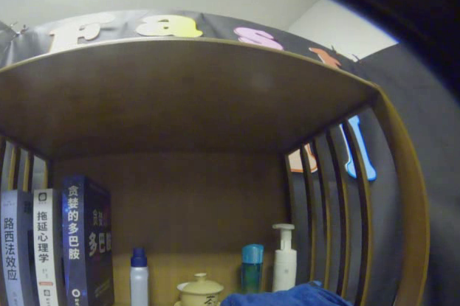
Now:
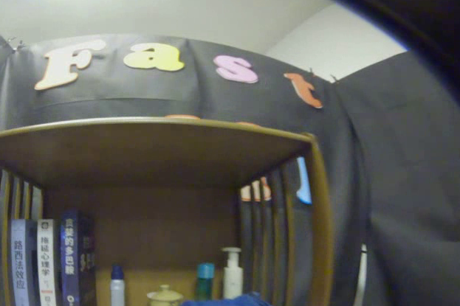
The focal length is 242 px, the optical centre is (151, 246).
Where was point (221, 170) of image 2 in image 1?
[265, 129]
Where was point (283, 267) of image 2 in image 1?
[352, 248]
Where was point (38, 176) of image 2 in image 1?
[41, 143]
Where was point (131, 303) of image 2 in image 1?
[158, 297]
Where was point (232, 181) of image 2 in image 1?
[277, 145]
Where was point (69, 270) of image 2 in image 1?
[73, 255]
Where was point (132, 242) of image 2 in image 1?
[158, 220]
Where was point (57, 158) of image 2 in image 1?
[56, 110]
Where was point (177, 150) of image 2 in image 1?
[213, 90]
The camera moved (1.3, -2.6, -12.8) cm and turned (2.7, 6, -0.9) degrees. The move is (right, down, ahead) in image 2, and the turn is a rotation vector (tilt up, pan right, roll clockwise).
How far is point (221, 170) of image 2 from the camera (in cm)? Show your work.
Match in image 1: (265, 129)
Lens distortion: too large to triangulate
Estimated depth ~ 48.7 cm
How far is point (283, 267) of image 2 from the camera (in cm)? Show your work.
Match in image 1: (352, 248)
Lens distortion: too large to triangulate
Estimated depth ~ 43.2 cm
